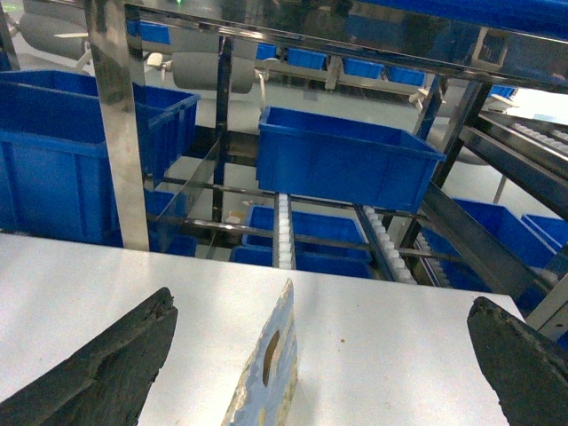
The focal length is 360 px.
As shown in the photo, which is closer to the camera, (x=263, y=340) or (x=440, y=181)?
(x=263, y=340)

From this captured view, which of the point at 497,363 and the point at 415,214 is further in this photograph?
the point at 415,214

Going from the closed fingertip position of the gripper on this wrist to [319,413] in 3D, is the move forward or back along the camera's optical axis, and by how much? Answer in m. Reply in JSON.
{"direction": "forward", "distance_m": 0.266}

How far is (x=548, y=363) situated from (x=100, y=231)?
1.983 feet

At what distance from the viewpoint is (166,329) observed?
3.88 inches

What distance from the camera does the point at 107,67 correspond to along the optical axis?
1.169 ft

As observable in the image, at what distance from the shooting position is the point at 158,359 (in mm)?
93

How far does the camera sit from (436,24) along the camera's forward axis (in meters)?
0.322

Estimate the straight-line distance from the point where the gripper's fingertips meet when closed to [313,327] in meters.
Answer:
0.367

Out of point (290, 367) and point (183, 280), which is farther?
point (183, 280)

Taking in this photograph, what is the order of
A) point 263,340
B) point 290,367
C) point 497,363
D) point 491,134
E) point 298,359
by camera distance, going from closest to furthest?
point 497,363
point 263,340
point 290,367
point 298,359
point 491,134

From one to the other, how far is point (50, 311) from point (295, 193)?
23.75 inches

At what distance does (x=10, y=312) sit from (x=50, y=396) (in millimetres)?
450

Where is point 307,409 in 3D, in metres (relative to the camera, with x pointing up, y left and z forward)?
(-0.193, -0.015, 0.368)

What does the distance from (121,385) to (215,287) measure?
409mm

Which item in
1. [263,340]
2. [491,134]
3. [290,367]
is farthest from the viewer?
[491,134]

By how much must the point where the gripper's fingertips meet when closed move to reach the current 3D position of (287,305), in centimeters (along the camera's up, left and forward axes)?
(-4.5, 1.4, 19.1)

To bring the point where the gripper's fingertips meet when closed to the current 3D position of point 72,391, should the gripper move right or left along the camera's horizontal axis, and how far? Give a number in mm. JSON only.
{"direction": "left", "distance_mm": 49}

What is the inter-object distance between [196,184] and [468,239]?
0.648 meters

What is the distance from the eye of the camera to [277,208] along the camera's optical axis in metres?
0.862

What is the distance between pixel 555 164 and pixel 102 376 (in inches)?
36.02

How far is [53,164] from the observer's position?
1.658 feet

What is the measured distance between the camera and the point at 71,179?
1.694ft

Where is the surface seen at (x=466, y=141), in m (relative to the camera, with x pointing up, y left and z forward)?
(0.227, -0.485, 1.000)

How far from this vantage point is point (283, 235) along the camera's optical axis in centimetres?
72.4

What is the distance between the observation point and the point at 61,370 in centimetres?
6.8

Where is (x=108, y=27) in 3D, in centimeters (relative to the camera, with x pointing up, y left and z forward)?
(18.5, 17.5, 33.4)
